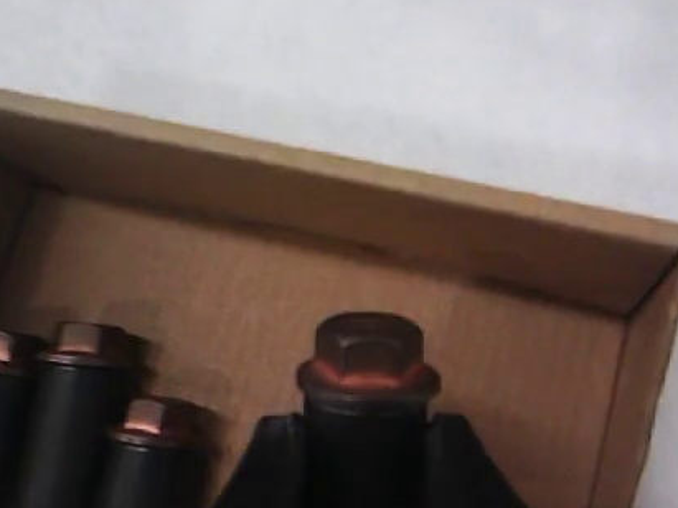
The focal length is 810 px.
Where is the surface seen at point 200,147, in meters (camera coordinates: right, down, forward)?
(-0.026, -0.020, 0.154)

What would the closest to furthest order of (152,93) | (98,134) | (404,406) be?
(404,406)
(98,134)
(152,93)

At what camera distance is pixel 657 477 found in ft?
0.559

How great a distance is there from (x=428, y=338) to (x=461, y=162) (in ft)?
0.149

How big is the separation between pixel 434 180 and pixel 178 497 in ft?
0.296

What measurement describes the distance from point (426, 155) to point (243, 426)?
79 mm

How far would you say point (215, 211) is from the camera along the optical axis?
19.7 cm

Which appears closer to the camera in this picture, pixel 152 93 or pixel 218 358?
pixel 218 358

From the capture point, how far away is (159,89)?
0.216 meters

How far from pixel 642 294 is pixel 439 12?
0.093 metres

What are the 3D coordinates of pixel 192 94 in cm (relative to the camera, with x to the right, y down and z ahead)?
(-3.9, -4.2, 21.3)

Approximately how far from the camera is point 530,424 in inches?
6.92

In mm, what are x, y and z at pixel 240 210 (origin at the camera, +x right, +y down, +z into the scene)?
(-23, -10, 190)

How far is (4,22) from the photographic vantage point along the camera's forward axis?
0.758 ft

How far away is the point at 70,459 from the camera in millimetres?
176

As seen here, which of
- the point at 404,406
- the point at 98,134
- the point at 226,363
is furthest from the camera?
the point at 226,363

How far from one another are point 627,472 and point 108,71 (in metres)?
0.164

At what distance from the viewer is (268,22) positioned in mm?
216

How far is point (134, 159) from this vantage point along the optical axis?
171 millimetres

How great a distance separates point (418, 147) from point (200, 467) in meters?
0.092

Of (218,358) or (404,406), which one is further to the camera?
(218,358)

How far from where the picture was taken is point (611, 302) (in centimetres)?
17.4

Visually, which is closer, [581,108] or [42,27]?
[581,108]
